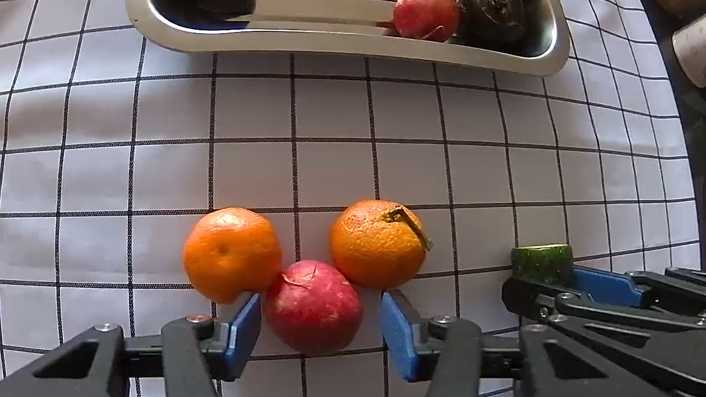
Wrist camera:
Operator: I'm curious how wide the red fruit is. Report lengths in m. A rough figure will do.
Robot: 0.04 meters
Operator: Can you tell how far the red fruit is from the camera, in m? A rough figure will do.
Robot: 0.16 meters
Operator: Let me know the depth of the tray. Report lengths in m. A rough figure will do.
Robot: 0.19 meters
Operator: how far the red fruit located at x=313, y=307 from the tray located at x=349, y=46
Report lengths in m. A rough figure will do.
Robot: 0.12 meters
